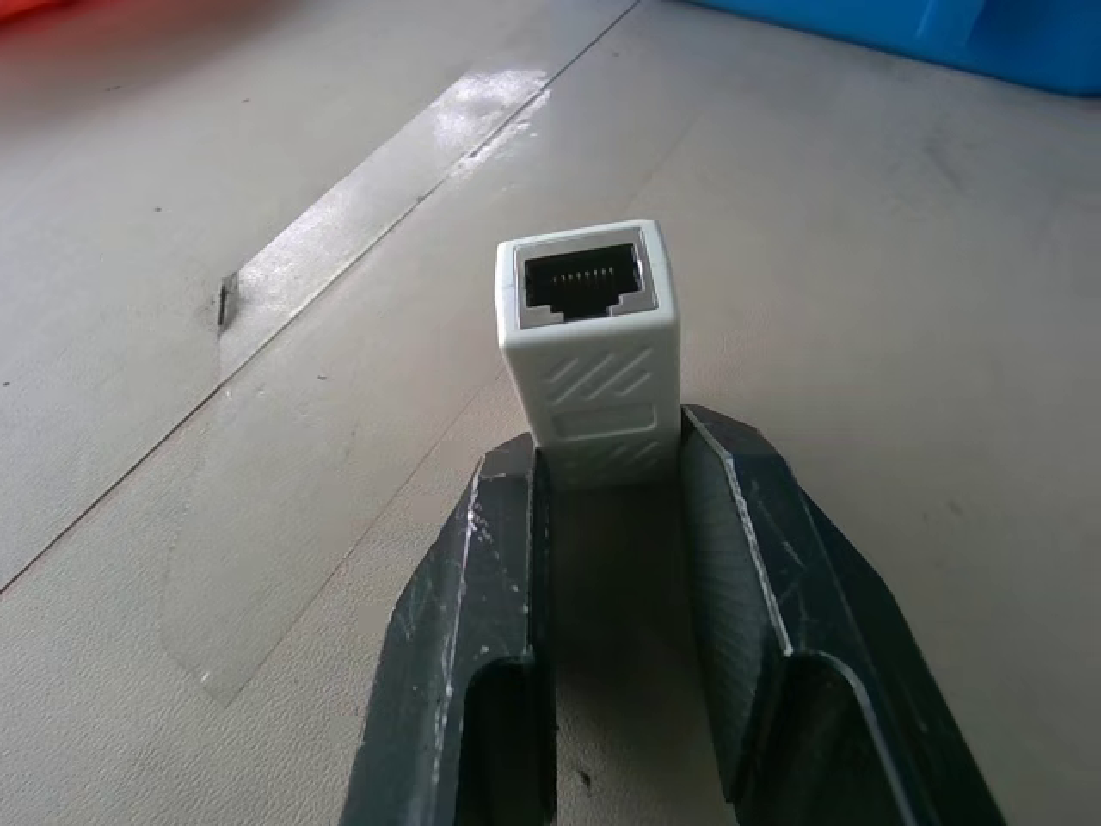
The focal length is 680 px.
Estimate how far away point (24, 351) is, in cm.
13.4
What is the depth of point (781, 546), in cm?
6.4
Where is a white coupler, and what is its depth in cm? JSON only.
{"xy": [585, 355], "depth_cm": 8.0}
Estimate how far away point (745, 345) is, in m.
0.116
